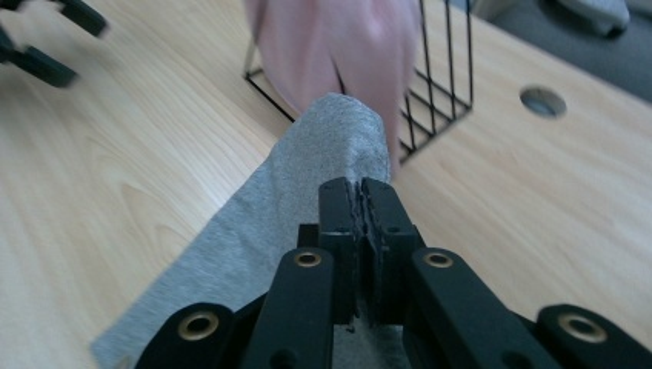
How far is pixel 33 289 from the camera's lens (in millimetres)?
239

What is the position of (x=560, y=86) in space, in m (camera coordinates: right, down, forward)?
(0.270, -0.112, 0.381)

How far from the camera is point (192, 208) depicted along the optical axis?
0.919 ft

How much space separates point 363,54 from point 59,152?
0.292 metres

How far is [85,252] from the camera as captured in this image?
0.255m

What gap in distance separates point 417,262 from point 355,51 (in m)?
0.169

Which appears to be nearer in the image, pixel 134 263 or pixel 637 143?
pixel 134 263

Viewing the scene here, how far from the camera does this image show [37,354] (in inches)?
8.56

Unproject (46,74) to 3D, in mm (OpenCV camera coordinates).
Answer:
(-243, -96, 290)

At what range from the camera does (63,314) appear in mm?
231

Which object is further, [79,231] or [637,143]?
[637,143]

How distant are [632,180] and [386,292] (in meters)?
0.361

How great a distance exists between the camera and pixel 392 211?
8.8cm

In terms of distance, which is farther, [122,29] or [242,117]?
[122,29]

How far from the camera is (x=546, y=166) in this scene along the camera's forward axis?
0.316m

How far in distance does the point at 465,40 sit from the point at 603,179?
22.6 centimetres

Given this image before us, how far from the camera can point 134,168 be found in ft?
0.984

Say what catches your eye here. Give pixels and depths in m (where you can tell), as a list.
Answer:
- wire rack (442, 69)
- grey cloth (254, 231): 0.251 m
- pink cloth (331, 46)
